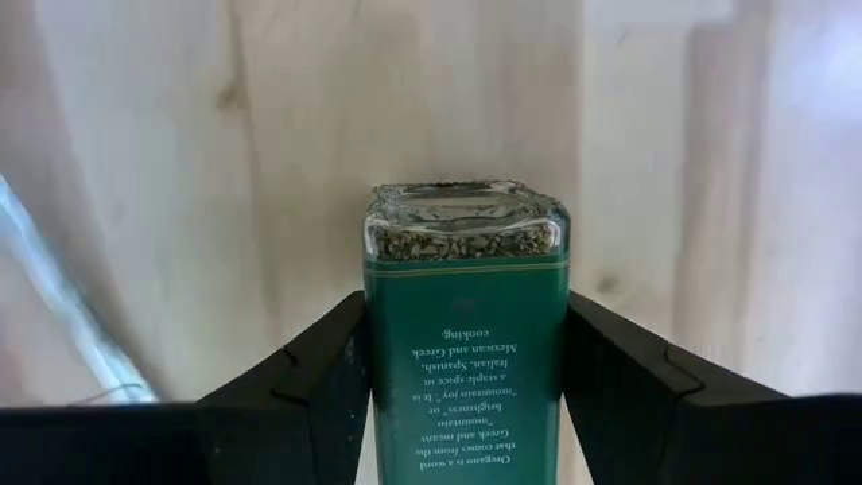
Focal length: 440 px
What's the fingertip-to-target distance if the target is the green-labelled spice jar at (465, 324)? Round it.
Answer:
approx 1 in
